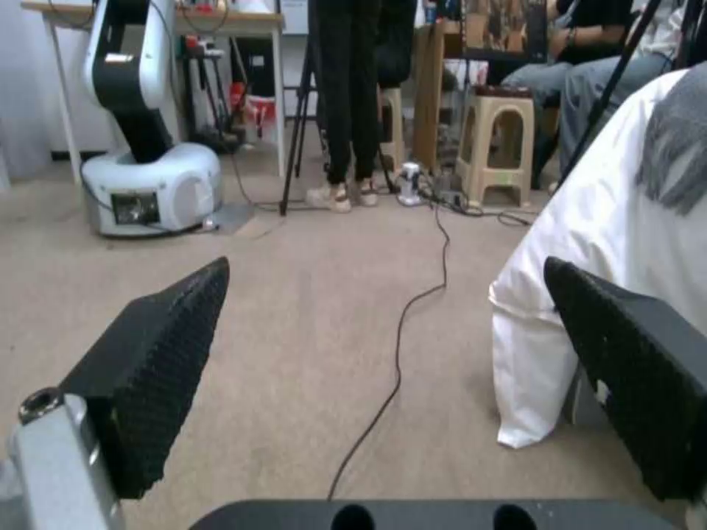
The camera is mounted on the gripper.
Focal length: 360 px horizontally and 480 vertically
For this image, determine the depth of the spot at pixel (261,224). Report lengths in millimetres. 1639 millimetres.
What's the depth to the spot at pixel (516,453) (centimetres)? 70.2 centimetres.
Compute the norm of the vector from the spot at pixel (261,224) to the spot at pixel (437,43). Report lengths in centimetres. 141.8 centimetres.
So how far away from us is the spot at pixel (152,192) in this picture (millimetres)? 1440 millimetres.
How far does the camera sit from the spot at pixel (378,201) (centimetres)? 194.4 centimetres.
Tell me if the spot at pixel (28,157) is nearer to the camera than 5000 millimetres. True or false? True.
